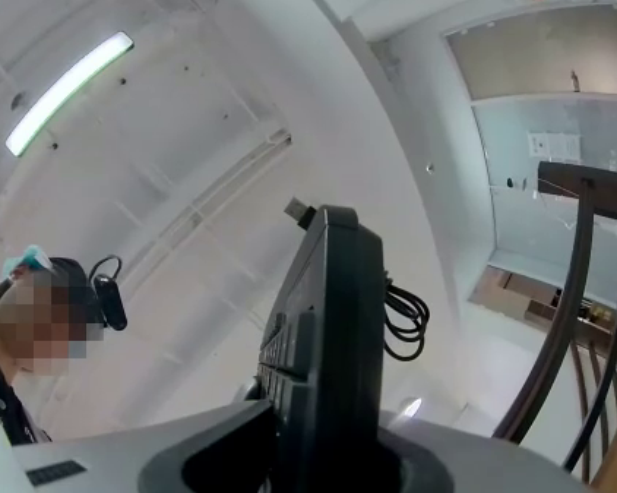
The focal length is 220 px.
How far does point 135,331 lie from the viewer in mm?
2144

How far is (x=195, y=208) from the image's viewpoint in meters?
2.339

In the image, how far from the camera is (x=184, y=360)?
8.179 ft

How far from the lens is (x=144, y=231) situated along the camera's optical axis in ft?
6.892

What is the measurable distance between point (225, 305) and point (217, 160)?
176.5 cm

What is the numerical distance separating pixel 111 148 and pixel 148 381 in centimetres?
292.8

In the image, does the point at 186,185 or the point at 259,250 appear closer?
the point at 186,185

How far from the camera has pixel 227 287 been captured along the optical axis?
2678 mm

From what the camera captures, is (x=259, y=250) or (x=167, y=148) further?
(x=259, y=250)

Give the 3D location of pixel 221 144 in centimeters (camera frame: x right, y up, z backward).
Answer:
(-95.6, 118.8, -239.1)

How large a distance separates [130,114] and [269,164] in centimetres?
164.0

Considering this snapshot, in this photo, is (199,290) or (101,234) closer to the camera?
(101,234)

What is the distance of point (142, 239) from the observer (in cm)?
209.8

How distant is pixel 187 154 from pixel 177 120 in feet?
1.288

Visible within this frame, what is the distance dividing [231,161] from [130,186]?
1.129 meters

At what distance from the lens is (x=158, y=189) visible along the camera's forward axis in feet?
6.981

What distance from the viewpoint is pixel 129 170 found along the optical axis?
194.7cm

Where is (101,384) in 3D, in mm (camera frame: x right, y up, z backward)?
(-2851, -1719, -1924)

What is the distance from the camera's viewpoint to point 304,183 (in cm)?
294.1

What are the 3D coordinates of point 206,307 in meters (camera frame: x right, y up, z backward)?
(-1.300, -0.748, -2.578)

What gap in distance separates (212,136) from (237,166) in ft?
1.416
